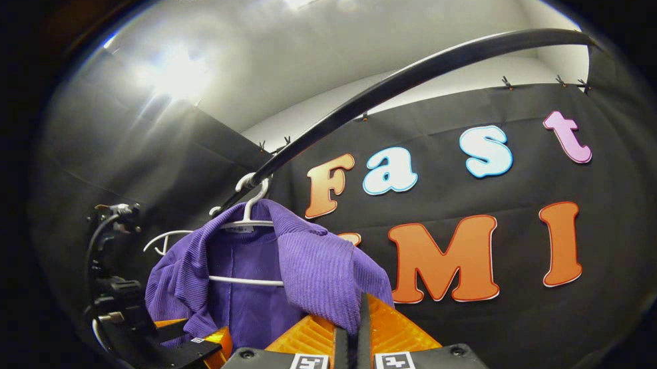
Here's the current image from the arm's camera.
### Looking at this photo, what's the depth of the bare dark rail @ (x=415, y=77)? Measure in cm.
13 cm

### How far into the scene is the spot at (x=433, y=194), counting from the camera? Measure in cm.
66 cm

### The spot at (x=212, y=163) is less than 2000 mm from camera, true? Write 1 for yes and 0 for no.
1

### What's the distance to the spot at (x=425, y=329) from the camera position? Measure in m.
0.44 m

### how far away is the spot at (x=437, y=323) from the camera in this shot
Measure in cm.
44 cm

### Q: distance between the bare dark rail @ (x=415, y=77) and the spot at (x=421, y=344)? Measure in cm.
19 cm

